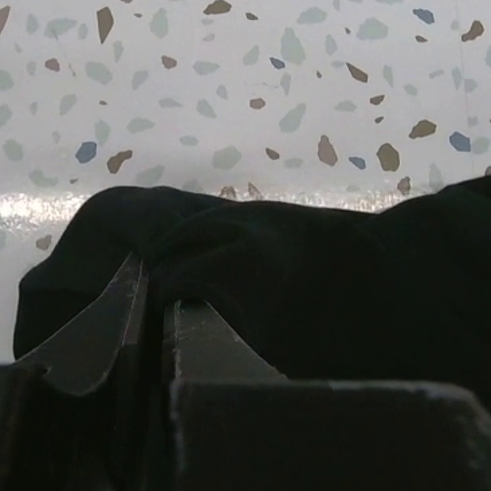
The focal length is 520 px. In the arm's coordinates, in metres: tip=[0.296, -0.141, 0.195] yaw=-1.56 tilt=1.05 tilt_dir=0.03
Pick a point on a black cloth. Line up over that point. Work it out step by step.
Black cloth: pixel (472, 286)
Going straight down, the gripper lands at: (181, 278)
Gap right in the image ≈ 0.177 m
Gap up in the image ≈ -0.005 m
Image right, in the arm's axes = (cos(yaw), sin(yaw)) = (cos(-1.56), sin(-1.56)) = (0.011, -1.000)
Image up, in the arm's axes = (-sin(yaw), cos(yaw)) = (1.000, 0.011)
Move = gap right · image right + gap up · image up = 0.177 · (0.011, -1.000) + (-0.005) · (1.000, 0.011) = (-0.003, -0.177) m
Goal = tip + move = (0.296, -0.141) + (-0.003, -0.177) = (0.293, -0.318) m
Distance to move = √((-0.003)² + (-0.177)²) = 0.177 m
Lined up before moving (within 0.02 m)? 0.177 ≥ 0.02, so no
